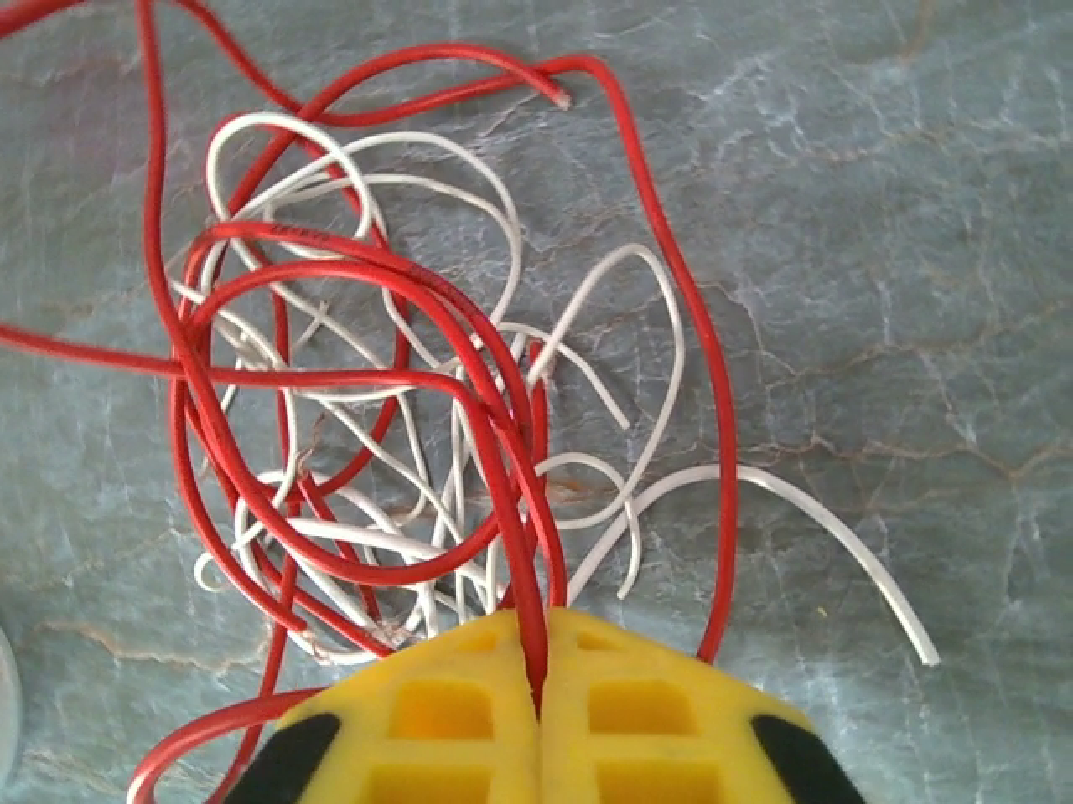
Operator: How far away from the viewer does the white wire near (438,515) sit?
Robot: Approx. 15.5 cm.
